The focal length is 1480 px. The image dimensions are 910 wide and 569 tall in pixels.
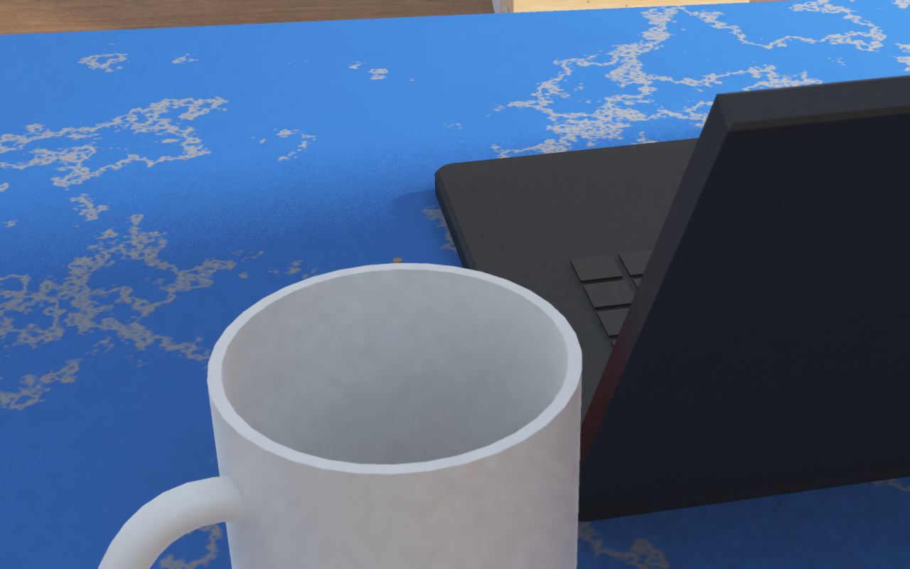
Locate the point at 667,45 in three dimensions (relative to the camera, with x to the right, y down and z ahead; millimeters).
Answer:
(111, -125, 772)

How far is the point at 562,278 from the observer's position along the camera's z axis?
1.801 ft

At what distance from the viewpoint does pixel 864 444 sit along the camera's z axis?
0.432 m

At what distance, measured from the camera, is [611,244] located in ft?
1.870

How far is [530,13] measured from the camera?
2.678ft

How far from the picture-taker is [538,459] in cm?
30.6

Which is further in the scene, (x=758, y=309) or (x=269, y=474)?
(x=758, y=309)

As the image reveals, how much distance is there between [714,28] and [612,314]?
31.7 centimetres

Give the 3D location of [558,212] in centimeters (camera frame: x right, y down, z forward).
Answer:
(4.2, -2.9, 59.3)

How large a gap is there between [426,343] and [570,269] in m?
0.193

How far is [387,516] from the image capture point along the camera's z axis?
0.296 meters

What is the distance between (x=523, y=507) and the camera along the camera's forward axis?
308mm

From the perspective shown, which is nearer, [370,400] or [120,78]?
[370,400]

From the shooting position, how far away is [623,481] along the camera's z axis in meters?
0.424

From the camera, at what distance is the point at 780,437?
413 millimetres

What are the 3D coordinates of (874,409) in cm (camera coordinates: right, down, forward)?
(11.5, 3.4, 40.5)

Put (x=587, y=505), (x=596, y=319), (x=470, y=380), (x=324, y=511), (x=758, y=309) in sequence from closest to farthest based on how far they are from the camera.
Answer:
(x=324, y=511) < (x=758, y=309) < (x=470, y=380) < (x=587, y=505) < (x=596, y=319)

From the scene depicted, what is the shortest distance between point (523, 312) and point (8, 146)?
410mm

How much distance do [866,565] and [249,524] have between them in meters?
0.202

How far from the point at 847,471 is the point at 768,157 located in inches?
8.30

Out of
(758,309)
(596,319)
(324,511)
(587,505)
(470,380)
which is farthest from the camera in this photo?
(596,319)

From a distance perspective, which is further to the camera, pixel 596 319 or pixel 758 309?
pixel 596 319
